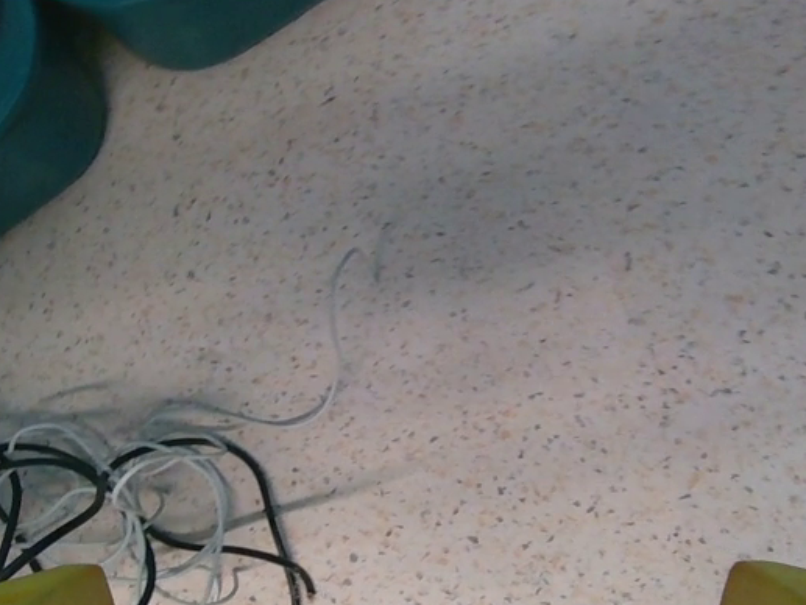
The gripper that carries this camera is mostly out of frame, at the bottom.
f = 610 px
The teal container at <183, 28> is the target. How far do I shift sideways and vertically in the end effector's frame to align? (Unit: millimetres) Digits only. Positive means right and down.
[-93, -88]
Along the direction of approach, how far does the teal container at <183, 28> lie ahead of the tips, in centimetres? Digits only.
21
